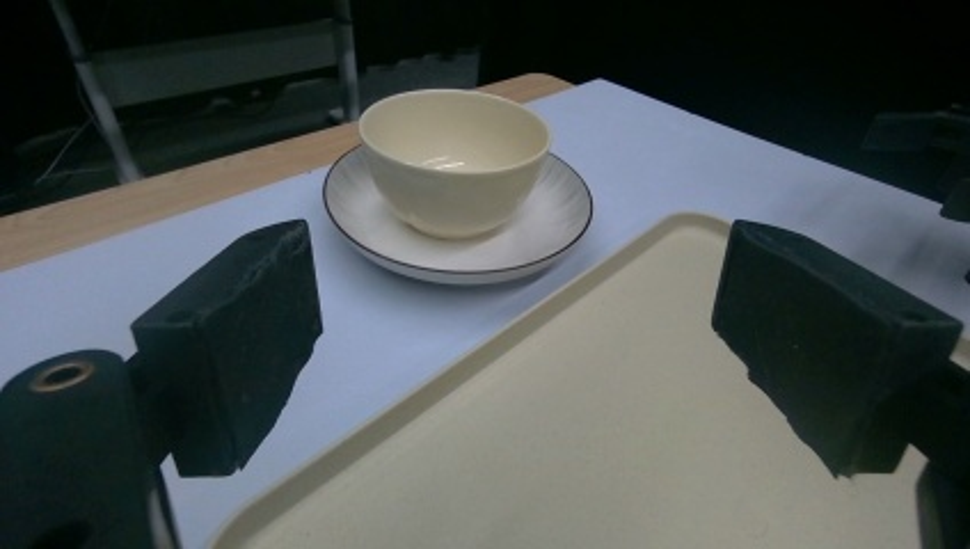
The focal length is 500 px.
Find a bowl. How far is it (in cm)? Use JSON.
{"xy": [454, 142], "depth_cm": 36.8}
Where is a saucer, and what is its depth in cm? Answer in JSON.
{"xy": [506, 255], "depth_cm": 32.5}
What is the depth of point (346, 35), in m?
1.637
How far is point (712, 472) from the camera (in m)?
0.225
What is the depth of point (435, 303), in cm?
29.7
